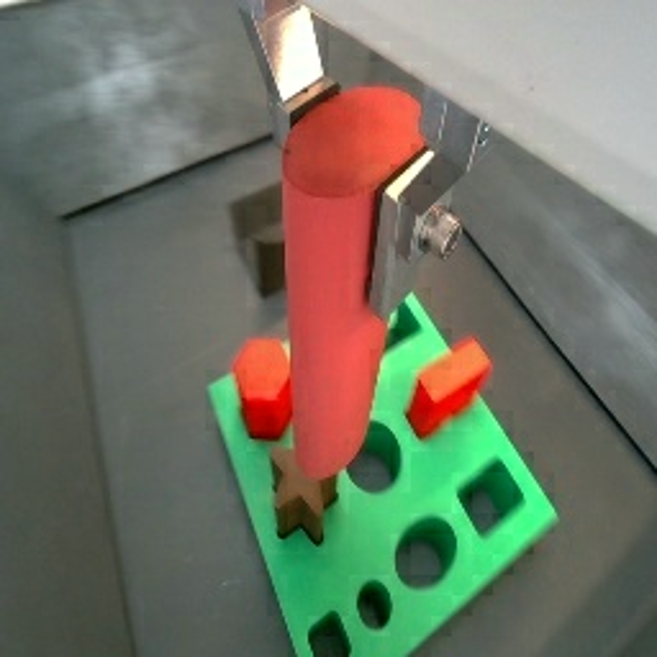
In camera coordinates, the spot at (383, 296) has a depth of 5.5 inches.
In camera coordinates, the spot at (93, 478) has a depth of 15.0 inches.
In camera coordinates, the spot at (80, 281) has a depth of 20.0 inches.
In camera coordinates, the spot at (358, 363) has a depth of 6.9 inches.
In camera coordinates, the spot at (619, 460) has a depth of 16.3 inches.
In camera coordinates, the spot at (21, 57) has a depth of 20.6 inches.
